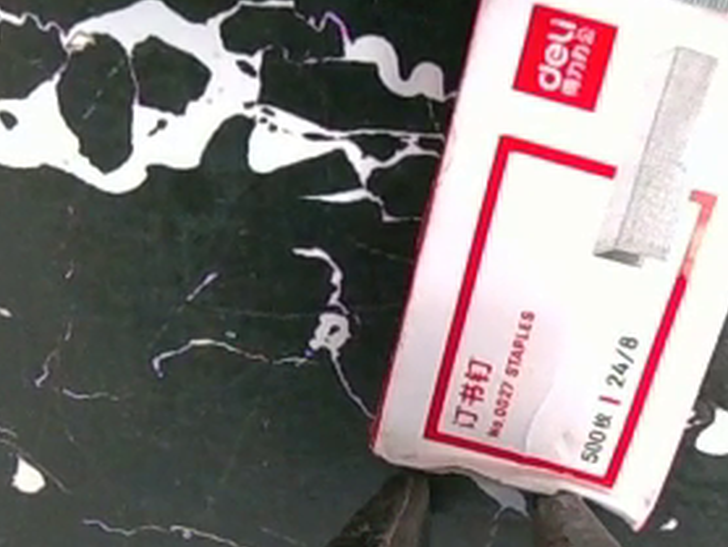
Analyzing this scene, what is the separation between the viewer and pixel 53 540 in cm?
17.0

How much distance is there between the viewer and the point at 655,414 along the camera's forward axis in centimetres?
12.7

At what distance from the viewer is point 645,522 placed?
0.435 ft

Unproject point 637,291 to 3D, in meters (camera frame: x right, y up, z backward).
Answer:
(0.034, -0.002, -0.123)

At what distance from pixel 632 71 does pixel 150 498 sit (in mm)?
99

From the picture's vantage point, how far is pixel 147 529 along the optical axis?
16.5 centimetres

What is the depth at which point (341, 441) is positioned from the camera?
15.2 centimetres

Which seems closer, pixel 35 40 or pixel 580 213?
pixel 580 213

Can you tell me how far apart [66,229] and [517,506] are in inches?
3.00

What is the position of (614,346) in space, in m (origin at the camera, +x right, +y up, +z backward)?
(0.031, -0.009, -0.126)

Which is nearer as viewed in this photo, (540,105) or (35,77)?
(540,105)

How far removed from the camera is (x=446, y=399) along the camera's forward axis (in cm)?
13.3

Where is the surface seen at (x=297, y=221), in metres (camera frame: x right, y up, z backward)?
(-0.009, 0.007, -0.143)

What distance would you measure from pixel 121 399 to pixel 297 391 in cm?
2.8

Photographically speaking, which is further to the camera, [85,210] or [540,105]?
[85,210]

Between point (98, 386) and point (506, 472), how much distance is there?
0.06m

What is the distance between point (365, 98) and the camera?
13.6 centimetres

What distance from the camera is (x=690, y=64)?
0.11 metres

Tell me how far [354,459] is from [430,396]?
0.03 meters

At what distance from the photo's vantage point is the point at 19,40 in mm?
144
